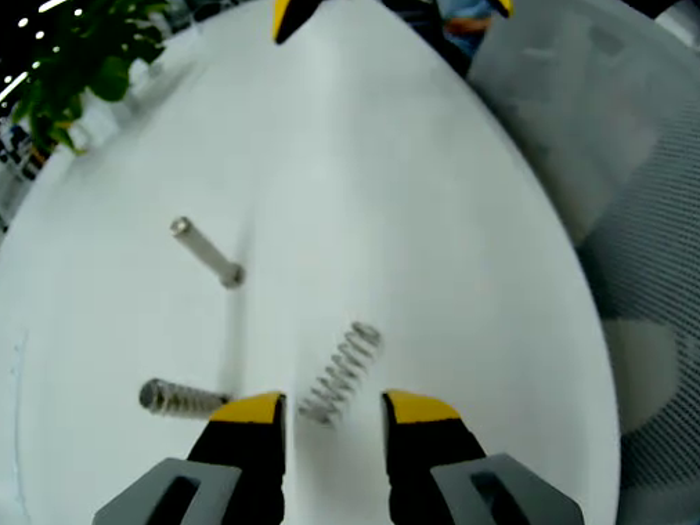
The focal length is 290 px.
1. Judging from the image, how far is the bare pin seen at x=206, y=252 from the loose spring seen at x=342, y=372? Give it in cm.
Close to 9.3 centimetres.
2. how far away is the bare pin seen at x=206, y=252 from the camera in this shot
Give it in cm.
Roughly 14.2 centimetres from the viewpoint.
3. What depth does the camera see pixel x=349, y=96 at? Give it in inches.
Estimated at 10.0 inches.
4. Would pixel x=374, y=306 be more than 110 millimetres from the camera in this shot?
yes
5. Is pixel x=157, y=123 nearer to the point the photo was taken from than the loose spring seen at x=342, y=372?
no
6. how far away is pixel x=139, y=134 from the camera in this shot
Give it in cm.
Its depth is about 33.9 centimetres.
